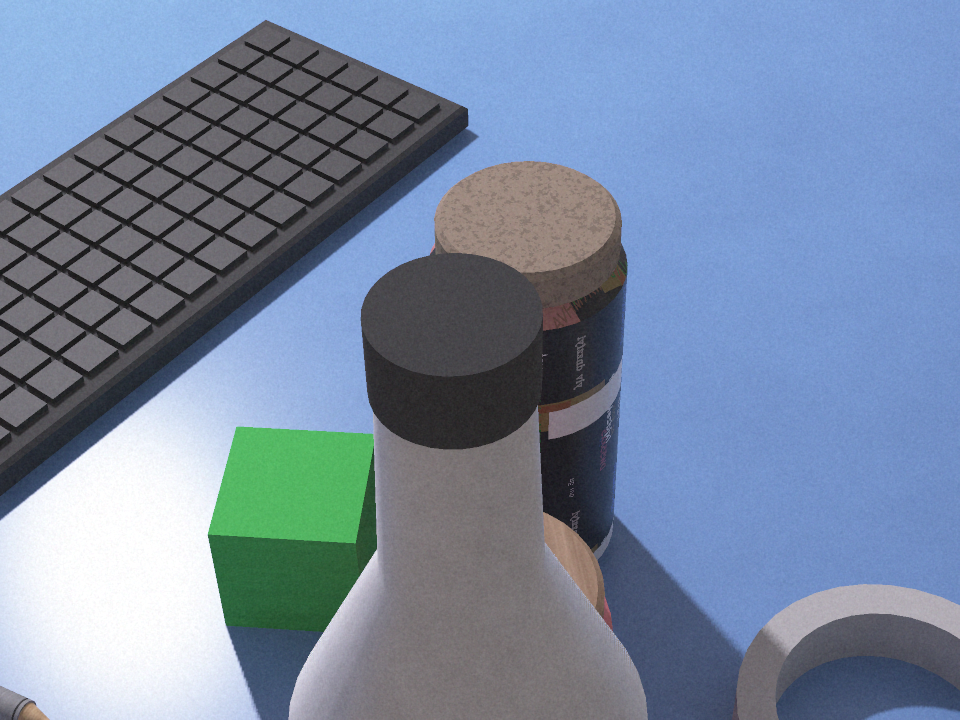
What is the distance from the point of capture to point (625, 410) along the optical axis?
683mm

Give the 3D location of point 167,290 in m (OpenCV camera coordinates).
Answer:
(-0.131, -0.029, 0.714)

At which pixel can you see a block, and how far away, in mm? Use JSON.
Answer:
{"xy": [292, 525], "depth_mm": 576}

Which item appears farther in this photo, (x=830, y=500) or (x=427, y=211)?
(x=427, y=211)

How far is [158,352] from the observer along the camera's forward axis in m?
0.695

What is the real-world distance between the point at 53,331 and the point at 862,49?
1.403 ft

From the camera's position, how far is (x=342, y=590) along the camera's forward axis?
58.9cm

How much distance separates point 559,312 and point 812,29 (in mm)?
410

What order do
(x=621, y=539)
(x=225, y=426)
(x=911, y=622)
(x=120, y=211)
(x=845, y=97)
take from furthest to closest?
(x=845, y=97), (x=120, y=211), (x=225, y=426), (x=621, y=539), (x=911, y=622)

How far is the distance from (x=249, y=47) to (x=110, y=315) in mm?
200

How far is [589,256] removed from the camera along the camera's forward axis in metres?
0.518

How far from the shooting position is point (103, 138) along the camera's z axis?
2.611 feet

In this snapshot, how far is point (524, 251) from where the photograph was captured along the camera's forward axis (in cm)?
52.0

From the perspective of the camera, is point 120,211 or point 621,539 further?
point 120,211

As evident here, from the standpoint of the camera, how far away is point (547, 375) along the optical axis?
53.8cm

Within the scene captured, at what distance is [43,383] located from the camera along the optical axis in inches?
26.59

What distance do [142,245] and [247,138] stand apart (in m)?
0.087

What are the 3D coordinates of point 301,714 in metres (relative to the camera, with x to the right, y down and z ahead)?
(-0.037, 0.073, 0.352)
